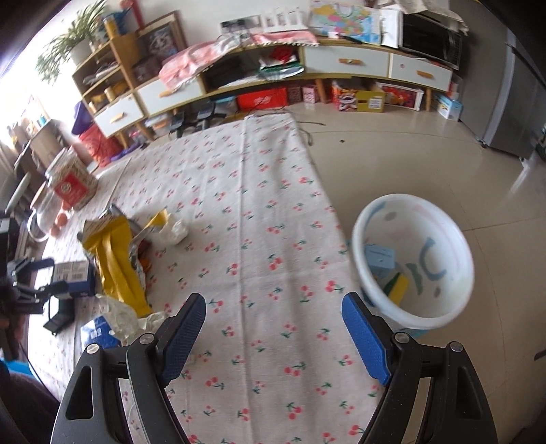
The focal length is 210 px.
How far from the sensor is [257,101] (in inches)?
39.77

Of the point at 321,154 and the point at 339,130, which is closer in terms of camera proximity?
the point at 321,154

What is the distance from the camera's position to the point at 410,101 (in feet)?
2.995

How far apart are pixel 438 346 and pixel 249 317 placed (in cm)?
53.9

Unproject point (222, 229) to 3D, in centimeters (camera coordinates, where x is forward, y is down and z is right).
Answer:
(25.3, -1.3, -6.4)

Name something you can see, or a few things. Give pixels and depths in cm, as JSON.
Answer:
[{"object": "white basin", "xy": [440, 318], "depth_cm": 16.6}, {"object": "pale blue box", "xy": [381, 258], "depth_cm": 27.5}]

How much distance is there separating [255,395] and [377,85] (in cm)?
141.8

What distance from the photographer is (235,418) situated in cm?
14.1

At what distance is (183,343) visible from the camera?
0.254ft

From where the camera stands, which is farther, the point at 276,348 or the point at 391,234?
the point at 391,234

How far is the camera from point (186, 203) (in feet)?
0.947

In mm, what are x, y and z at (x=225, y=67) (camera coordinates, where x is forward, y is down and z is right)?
(832, -934, -266)

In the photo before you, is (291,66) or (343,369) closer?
(343,369)

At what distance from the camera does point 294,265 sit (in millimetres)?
220

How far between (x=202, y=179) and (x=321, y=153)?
61.1 cm

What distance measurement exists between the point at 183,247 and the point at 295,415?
228 mm

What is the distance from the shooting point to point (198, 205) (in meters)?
0.282

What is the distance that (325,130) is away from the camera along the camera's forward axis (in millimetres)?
866
